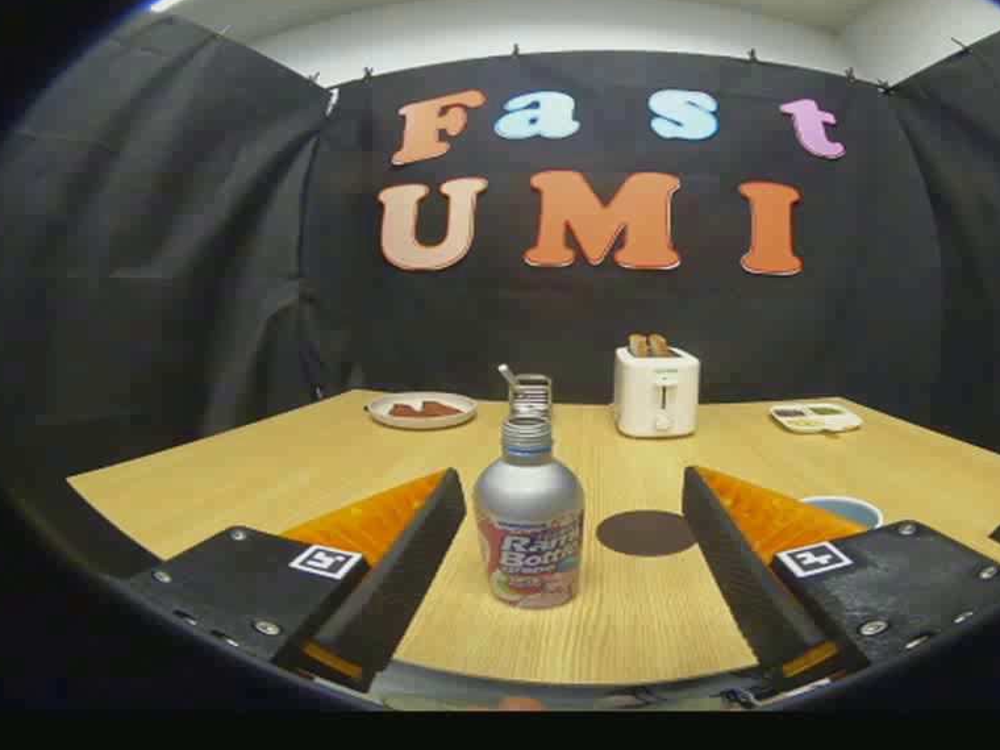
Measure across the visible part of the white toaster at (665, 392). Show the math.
True span ≈ 12.6 cm
Edge pixels: (615, 392), (698, 392)
Apparent span = 698 - 615 = 83 px
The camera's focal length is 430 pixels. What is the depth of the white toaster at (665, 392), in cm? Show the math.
Depth = focal length · true span / apparent span = 430 · 12.6 / 83 = 65.3 cm
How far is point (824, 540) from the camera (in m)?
0.08
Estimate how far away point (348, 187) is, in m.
0.95
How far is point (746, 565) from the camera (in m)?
0.08
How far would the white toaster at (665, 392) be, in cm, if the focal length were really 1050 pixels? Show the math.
Depth = focal length · true span / apparent span = 1050 · 12.6 / 83 = 159.4 cm
